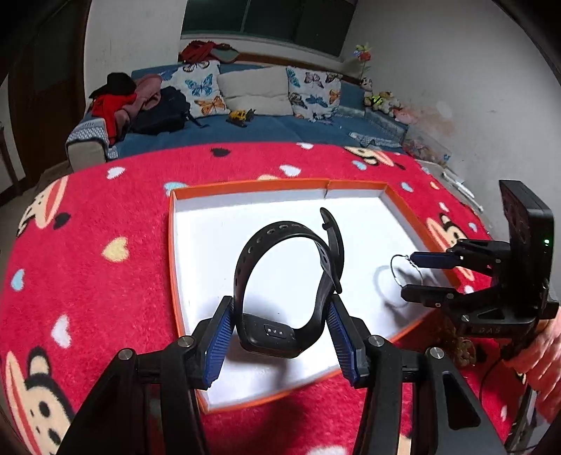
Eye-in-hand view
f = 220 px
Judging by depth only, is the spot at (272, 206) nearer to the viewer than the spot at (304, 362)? No
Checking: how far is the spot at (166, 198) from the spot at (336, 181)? Just about 8.2 in.
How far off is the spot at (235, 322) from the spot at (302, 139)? Approximately 51.3 in.
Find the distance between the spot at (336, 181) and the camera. 10.3 in or so.
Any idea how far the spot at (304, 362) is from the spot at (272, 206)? About 6.5 in apart.
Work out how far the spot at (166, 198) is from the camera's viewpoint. The spot at (166, 198) sits about 8.8 in away.
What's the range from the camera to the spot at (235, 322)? The camera is 4.5 in from the spot at (235, 322).
